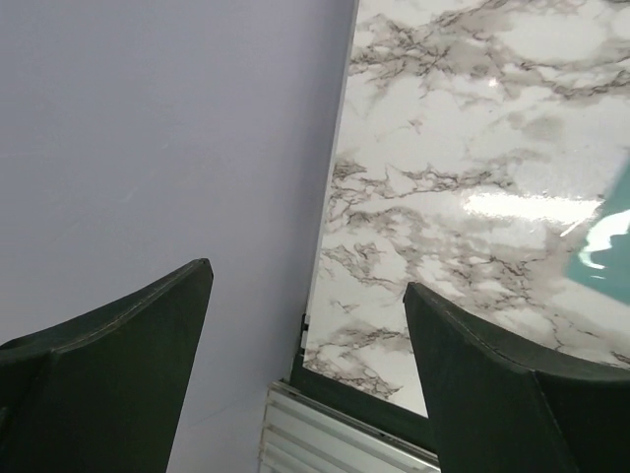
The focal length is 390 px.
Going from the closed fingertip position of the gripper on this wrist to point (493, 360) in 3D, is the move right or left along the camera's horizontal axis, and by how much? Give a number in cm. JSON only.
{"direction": "right", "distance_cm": 4.1}

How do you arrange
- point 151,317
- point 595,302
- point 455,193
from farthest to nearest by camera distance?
point 455,193 → point 595,302 → point 151,317

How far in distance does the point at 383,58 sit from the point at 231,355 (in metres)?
0.345

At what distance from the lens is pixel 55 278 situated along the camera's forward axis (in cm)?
24.4

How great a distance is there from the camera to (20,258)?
227mm

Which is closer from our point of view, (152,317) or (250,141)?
(152,317)

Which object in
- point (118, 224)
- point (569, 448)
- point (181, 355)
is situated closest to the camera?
point (569, 448)

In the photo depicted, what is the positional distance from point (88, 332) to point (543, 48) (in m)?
0.382

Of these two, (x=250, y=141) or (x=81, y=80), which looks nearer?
(x=81, y=80)

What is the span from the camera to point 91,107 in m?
0.245

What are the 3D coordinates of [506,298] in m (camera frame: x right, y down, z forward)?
(0.162, 0.049, 0.329)

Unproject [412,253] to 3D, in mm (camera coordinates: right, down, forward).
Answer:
(93, 12, 375)

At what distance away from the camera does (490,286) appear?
13.22 inches

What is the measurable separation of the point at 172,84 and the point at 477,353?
0.289m

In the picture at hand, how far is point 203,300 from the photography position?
0.494 feet

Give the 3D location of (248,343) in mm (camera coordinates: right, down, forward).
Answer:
(-74, 109, 411)

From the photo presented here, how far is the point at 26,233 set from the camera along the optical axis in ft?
0.745

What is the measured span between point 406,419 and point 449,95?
316 mm

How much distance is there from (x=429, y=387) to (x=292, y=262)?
335 mm

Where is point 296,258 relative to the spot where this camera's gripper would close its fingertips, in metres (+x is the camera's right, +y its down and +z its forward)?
(-0.018, 0.001, 0.300)

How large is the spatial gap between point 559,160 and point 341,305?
0.243m

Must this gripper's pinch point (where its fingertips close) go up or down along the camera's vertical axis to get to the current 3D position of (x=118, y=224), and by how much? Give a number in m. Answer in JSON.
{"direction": "up", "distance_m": 0.031}

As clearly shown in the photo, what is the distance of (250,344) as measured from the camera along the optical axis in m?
0.414

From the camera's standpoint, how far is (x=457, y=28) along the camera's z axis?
359mm

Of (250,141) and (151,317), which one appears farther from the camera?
(250,141)

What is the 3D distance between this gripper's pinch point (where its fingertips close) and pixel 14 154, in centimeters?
19.1

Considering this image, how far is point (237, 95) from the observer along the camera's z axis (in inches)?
13.47
